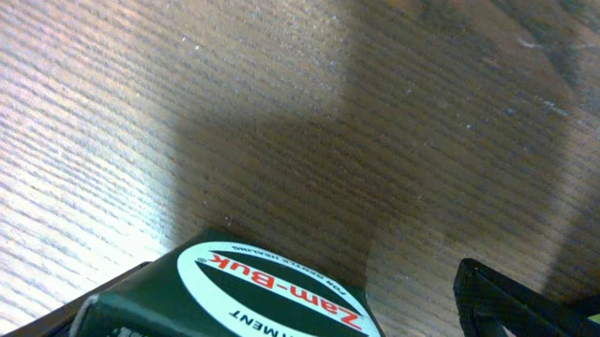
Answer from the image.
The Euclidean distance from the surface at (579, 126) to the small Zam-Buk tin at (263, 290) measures 11.7 cm.
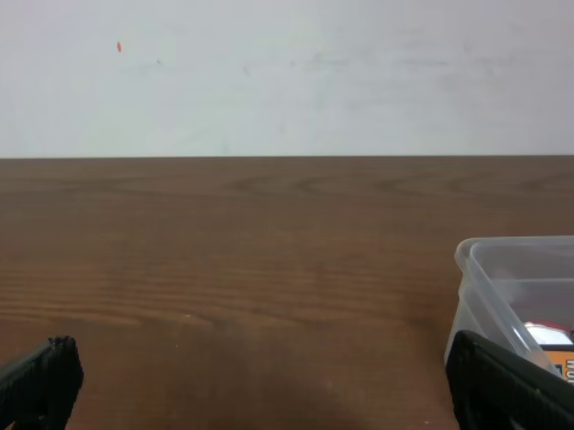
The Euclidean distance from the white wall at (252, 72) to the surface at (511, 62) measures 36.4 cm.
